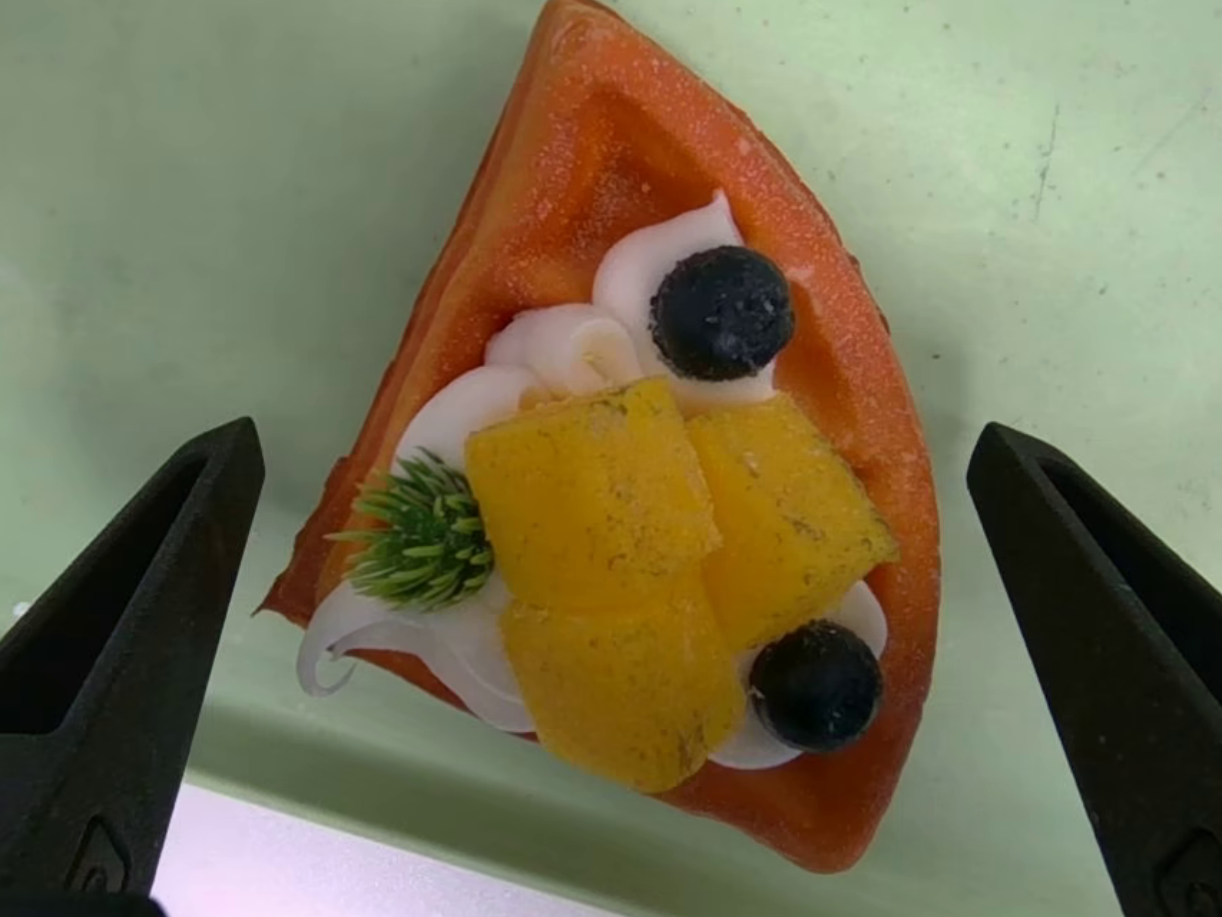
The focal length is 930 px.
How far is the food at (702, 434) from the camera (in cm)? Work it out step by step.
True span ≈ 6.2 cm
Edges: (554, 751), (813, 199)
Apparent span = √((813 − 554)² + (751 − 199)²) = 610 px
Depth = focal length × true span ÷ apparent span = 930 × 6.2 ÷ 610 = 9.5 cm
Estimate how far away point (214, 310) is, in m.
0.132
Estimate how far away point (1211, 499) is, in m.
0.136
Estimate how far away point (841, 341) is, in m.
0.094
